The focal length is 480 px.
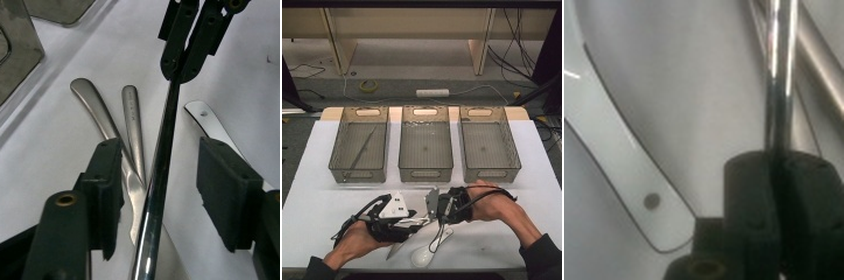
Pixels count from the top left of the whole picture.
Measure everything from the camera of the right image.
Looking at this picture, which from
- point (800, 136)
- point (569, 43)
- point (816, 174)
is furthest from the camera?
point (800, 136)

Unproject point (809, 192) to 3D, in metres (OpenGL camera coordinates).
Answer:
(0.018, -0.009, -0.082)

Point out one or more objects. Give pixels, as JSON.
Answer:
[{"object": "thin metal chopstick", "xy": [778, 14]}]

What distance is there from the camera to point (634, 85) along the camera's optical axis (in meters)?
0.16

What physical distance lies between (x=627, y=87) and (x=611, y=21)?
0.02 m

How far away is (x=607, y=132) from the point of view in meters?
0.14

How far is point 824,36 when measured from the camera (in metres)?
0.17

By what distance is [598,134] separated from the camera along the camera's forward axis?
0.472 feet

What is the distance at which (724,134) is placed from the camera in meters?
0.16

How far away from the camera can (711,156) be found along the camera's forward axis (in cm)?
16.2

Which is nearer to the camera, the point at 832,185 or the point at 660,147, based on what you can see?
the point at 832,185

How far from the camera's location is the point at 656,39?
0.517 feet

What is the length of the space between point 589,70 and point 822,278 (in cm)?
9.7

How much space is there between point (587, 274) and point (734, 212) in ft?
0.32

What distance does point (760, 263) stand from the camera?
0.234 feet

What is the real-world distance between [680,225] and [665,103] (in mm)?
40

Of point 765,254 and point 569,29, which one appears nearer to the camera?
point 765,254

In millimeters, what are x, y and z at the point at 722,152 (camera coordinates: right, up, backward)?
(7, -4, -163)
